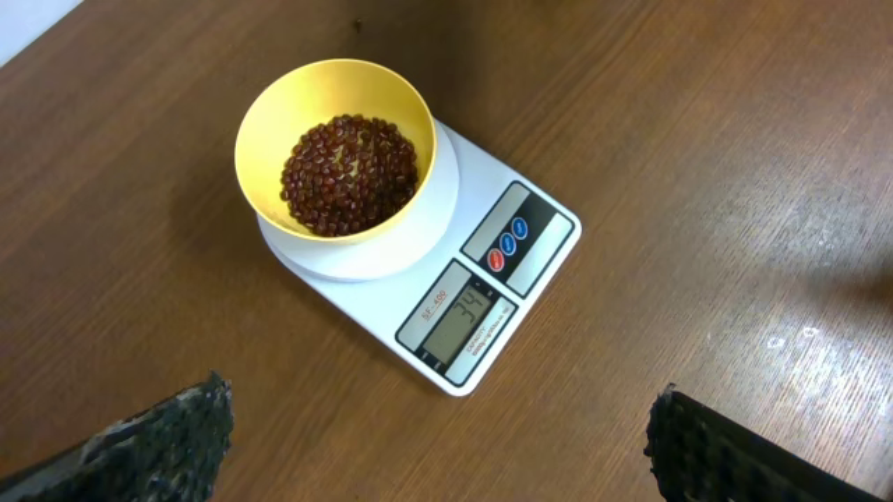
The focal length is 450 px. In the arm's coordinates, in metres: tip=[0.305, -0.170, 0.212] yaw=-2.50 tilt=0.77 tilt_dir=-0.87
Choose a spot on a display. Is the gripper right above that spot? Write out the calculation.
Display: at (469, 307)
Where the gripper would land: (461, 401)
Error right in the picture ≈ 0.005 m
Error up in the picture ≈ 0.061 m
Picture right, in the arm's axes = (cos(yaw), sin(yaw)) = (cos(-2.50), sin(-2.50)) = (-0.801, -0.598)
Picture up, in the arm's axes = (-sin(yaw), cos(yaw)) = (0.598, -0.801)
Move = error right × picture right + error up × picture up = 0.005 × (-0.801, -0.598) + 0.061 × (0.598, -0.801) = (0.032, -0.052) m
New position = tip + move = (0.305, -0.170) + (0.032, -0.052) = (0.337, -0.222) m
Length of the move = √(0.032² + (-0.052)²) = 0.061 m
Lined up (within 0.02 m)? 0.061 ≥ 0.02, so no
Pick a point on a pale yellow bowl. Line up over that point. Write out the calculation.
Pale yellow bowl: at (332, 88)
Where the gripper would land: (461, 401)
Error right in the picture ≈ -0.084 m
Error up in the picture ≈ 0.196 m
Picture right, in the arm's axes = (cos(yaw), sin(yaw)) = (cos(-2.50), sin(-2.50)) = (-0.801, -0.598)
Picture up, in the arm's axes = (-sin(yaw), cos(yaw)) = (0.598, -0.801)
Move = error right × picture right + error up × picture up = -0.084 × (-0.801, -0.598) + 0.196 × (0.598, -0.801) = (0.184, -0.107) m
New position = tip + move = (0.305, -0.170) + (0.184, -0.107) = (0.489, -0.277) m
Length of the move = √(0.184² + (-0.107)²) = 0.213 m
Lined up before the move (within 0.02 m)? 0.213 ≥ 0.02, so no
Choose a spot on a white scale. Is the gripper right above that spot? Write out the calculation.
White scale: at (438, 285)
Where the gripper would land: (461, 401)
Error right in the picture ≈ -0.015 m
Error up in the picture ≈ 0.075 m
Picture right, in the arm's axes = (cos(yaw), sin(yaw)) = (cos(-2.50), sin(-2.50)) = (-0.801, -0.598)
Picture up, in the arm's axes = (-sin(yaw), cos(yaw)) = (0.598, -0.801)
Move = error right × picture right + error up × picture up = -0.015 × (-0.801, -0.598) + 0.075 × (0.598, -0.801) = (0.057, -0.051) m
New position = tip + move = (0.305, -0.170) + (0.057, -0.051) = (0.362, -0.221) m
Length of the move = √(0.057² + (-0.051)²) = 0.076 m
Lined up (within 0.02 m)? 0.076 ≥ 0.02, so no
